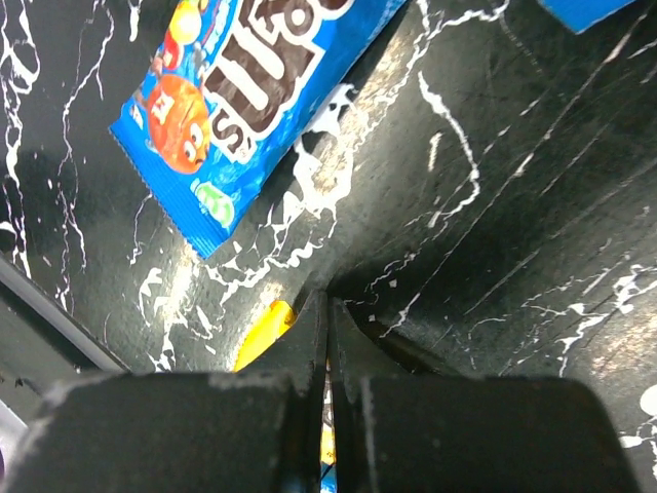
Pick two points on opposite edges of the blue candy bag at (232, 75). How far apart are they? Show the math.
Physical size ≈ 5.1 cm
Endpoints: (169, 28), (303, 128)
Apparent size = sqrt((303 - 169)^2 + (128 - 28)^2) = 167 px
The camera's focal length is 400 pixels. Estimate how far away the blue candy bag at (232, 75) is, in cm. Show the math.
Depth = focal length * physical size / apparent size = 400 * 5.1 / 167 = 12.2 cm
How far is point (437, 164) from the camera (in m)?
0.118
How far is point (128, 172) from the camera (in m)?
0.177
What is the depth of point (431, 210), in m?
0.123
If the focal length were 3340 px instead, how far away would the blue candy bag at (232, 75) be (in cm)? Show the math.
Depth = focal length * physical size / apparent size = 3340 * 5.1 / 167 = 102.0 cm
